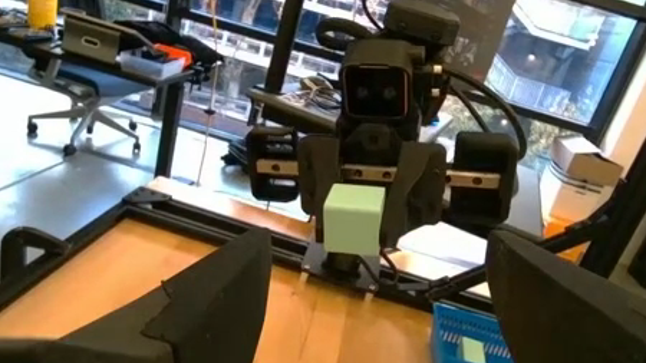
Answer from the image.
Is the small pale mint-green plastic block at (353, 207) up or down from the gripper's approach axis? down
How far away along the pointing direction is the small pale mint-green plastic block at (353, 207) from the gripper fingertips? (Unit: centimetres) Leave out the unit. 13.7
